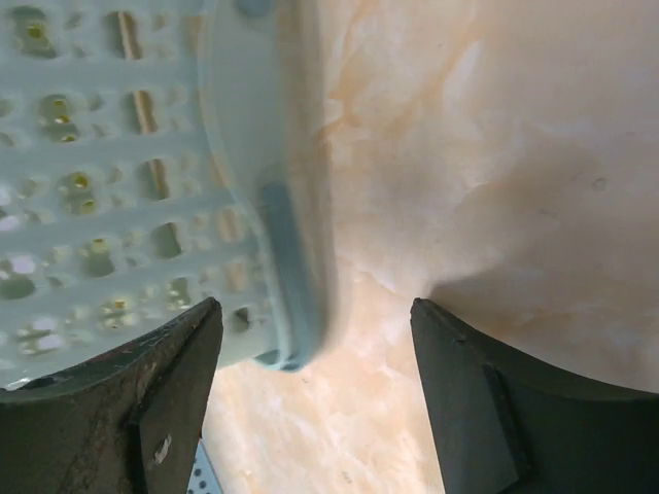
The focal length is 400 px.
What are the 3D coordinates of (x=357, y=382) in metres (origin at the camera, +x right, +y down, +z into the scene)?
(0.013, 0.063, 0.192)

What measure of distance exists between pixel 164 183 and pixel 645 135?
147 mm

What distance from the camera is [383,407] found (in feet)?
0.599

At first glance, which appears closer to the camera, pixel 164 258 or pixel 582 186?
pixel 582 186

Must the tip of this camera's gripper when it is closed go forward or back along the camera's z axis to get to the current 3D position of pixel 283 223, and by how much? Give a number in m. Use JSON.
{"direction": "forward", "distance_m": 0.029}

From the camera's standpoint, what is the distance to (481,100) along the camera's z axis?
0.109 m

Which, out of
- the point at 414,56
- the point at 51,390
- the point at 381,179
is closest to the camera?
the point at 51,390

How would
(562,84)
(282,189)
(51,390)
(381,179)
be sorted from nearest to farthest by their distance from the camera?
(51,390)
(562,84)
(381,179)
(282,189)

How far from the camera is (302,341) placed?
19.7 cm

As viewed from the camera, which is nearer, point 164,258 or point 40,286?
point 40,286

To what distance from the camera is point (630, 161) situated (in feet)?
0.290

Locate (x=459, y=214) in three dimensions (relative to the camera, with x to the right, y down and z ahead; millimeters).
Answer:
(40, -11, 124)

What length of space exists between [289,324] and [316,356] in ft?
0.109

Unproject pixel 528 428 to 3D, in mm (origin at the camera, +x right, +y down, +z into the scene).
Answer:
(33, 30, 66)

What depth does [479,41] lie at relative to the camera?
0.104 metres

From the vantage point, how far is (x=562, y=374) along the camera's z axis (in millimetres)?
80

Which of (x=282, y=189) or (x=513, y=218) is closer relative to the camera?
(x=513, y=218)

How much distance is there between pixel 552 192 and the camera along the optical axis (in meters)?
0.103

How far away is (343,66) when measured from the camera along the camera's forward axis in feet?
0.460

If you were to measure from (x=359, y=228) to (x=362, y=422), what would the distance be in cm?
10.2

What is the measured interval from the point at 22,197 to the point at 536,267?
161mm

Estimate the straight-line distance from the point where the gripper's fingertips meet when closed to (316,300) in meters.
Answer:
0.044

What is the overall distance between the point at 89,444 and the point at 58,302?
9.5cm

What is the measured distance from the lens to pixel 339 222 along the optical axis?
16.6cm

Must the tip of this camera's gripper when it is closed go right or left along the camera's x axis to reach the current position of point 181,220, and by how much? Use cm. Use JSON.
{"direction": "left", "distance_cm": 5.4}

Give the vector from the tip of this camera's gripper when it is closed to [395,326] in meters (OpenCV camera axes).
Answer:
(0.030, 0.010, 0.012)

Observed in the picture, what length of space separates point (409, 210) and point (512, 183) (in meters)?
0.037
